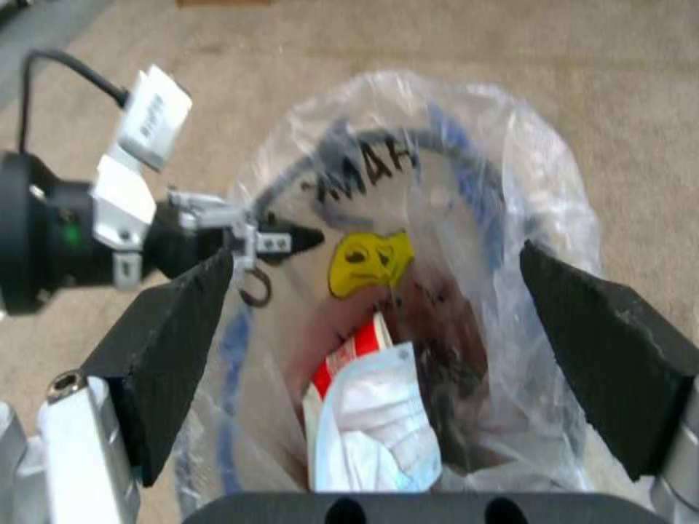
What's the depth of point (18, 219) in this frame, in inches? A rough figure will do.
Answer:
7 in.
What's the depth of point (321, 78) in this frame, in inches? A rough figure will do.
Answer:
41 in.
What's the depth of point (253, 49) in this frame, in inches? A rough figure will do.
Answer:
46 in.
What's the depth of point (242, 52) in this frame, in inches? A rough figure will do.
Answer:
46 in.
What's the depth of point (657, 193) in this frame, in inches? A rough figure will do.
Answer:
27 in.
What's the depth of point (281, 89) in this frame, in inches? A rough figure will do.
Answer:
40 in.
